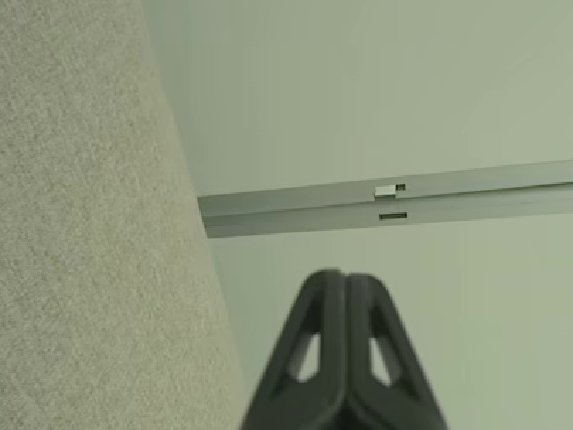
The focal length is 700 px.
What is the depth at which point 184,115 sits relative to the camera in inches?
30.06

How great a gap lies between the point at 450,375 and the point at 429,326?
0.080 meters

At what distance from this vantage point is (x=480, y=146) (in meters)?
0.741

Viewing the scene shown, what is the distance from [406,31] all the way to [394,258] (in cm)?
26.5

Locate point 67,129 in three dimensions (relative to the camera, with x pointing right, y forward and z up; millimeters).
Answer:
(-87, 283, 34)

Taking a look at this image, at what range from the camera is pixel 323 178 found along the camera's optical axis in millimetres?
785

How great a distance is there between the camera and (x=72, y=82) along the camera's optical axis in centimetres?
29.1

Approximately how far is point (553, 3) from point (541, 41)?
3.7 cm

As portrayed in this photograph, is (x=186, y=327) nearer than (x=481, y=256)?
Yes

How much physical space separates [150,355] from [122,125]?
0.111m

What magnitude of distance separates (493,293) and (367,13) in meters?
0.359

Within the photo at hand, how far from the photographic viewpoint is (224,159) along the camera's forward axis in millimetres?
785

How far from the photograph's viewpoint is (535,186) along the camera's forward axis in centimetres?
74.6

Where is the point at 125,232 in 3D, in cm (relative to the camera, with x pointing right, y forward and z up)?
(-7.4, 32.3, -0.8)

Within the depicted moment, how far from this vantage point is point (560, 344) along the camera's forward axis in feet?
2.722

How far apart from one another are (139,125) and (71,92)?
61 mm

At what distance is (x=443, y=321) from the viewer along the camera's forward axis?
33.25 inches

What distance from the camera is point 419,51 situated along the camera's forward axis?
0.703m

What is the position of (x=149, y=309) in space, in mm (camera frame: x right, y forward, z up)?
(-67, 342, -46)
